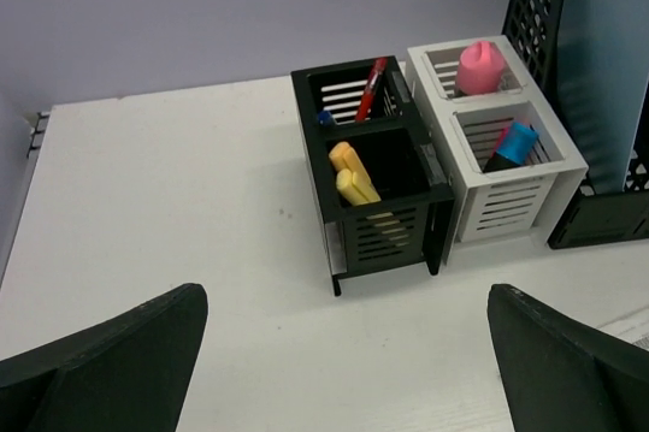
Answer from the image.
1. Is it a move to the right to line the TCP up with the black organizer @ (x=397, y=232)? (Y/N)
Y.
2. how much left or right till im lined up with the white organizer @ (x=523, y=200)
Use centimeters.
14.9 centimeters to the right.
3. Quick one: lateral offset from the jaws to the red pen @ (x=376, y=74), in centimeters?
Something like 1.7 centimeters to the right.
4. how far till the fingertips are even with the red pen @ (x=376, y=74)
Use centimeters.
Something like 32.9 centimeters.
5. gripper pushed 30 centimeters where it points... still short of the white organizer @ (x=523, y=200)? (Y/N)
N.
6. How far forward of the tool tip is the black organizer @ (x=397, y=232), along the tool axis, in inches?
Approx. 7.3 inches.
